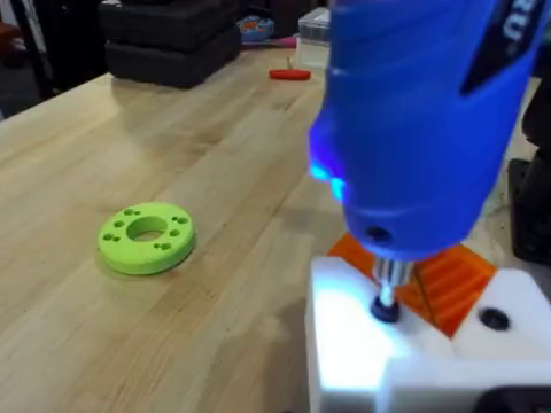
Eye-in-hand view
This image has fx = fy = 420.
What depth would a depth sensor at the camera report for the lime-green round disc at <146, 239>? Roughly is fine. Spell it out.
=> seventeen inches
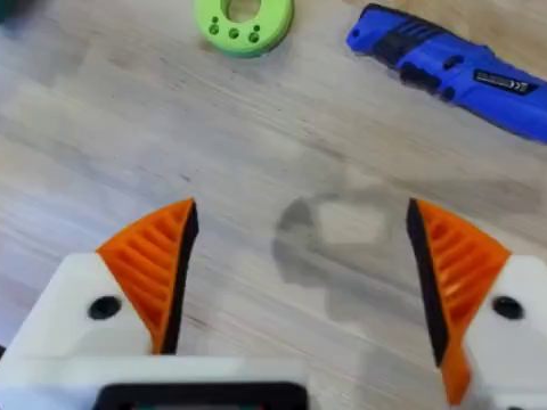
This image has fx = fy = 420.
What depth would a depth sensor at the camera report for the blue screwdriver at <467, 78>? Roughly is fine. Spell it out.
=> thirteen inches
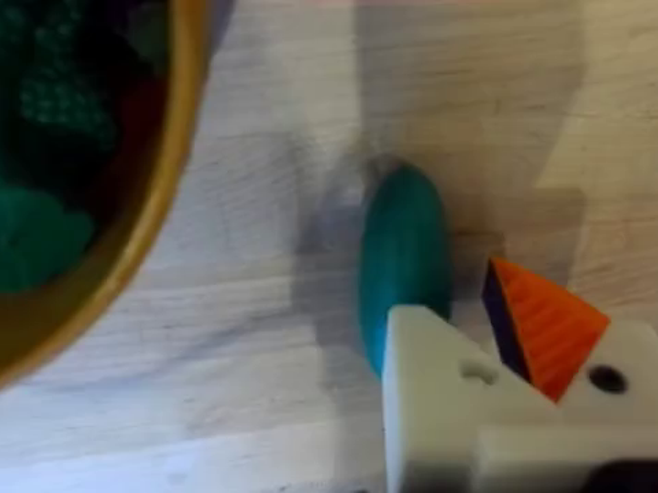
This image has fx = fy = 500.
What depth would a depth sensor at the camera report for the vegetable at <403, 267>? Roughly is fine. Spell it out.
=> seven inches
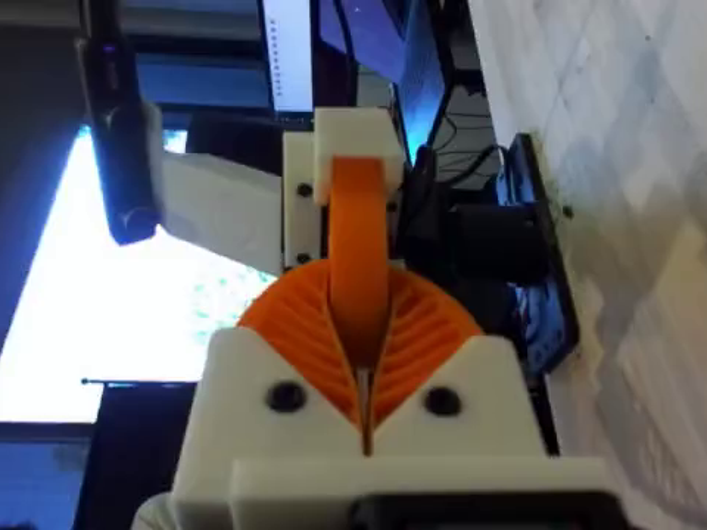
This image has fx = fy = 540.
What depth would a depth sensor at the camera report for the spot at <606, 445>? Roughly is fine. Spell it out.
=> thirteen inches
